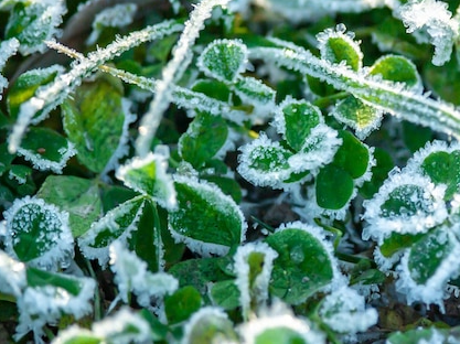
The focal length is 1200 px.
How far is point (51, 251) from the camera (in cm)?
19.3
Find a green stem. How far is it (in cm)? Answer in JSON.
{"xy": [429, 116], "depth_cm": 19.4}
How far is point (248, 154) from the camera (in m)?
0.202
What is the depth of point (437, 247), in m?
0.190
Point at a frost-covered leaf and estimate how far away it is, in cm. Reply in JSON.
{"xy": [95, 121], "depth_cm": 21.3}
